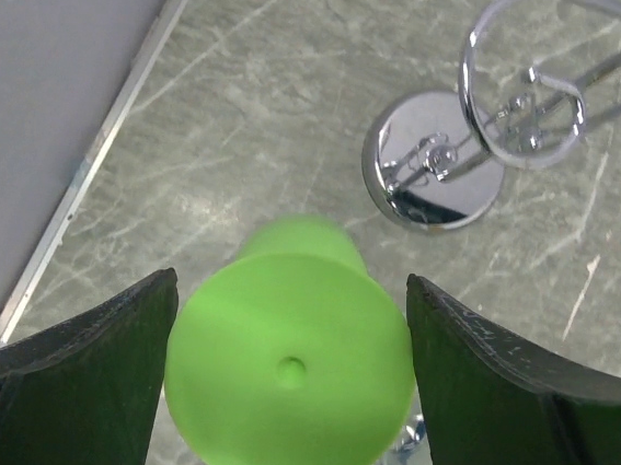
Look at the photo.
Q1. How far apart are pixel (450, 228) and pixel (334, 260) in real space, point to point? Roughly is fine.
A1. 37 centimetres

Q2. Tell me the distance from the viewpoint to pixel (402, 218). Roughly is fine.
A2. 47 centimetres

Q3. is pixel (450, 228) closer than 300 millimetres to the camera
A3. no

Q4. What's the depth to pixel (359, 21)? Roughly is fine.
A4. 48 centimetres

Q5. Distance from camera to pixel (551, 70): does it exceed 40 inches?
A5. no

